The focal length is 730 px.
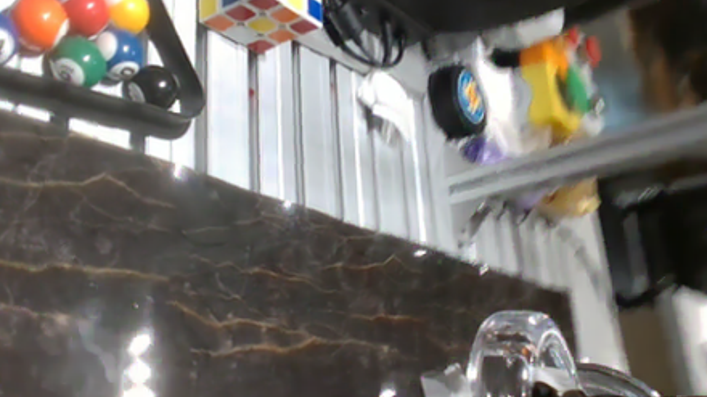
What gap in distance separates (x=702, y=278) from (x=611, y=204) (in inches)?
17.51

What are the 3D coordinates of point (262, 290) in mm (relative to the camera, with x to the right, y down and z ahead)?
(-55, 55, 437)

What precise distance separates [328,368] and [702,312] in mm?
1858

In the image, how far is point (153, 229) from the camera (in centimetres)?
38.2

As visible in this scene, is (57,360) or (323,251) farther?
(323,251)

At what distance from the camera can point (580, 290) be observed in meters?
0.907

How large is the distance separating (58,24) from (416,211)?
1.143ft

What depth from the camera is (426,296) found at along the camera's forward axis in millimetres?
593

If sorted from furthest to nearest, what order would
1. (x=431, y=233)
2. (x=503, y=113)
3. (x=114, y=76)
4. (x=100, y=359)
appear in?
1. (x=503, y=113)
2. (x=431, y=233)
3. (x=114, y=76)
4. (x=100, y=359)

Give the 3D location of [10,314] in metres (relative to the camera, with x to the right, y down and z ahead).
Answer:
(-0.145, 0.049, 0.309)

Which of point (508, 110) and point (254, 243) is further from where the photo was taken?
point (508, 110)

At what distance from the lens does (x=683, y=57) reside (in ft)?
15.115

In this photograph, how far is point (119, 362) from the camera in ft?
1.135

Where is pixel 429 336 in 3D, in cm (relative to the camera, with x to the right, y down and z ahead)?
(6.2, 11.2, 58.2)

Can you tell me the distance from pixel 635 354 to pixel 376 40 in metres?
1.599

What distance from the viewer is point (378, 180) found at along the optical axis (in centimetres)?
58.1

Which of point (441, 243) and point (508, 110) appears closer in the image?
point (441, 243)

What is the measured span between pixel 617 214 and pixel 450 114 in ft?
7.520

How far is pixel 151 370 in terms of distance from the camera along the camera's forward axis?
0.359 m

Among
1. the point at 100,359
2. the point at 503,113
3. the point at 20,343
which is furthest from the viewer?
the point at 503,113

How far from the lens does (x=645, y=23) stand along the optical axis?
4.840 metres

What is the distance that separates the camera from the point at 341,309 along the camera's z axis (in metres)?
0.497

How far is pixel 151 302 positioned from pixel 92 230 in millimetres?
47
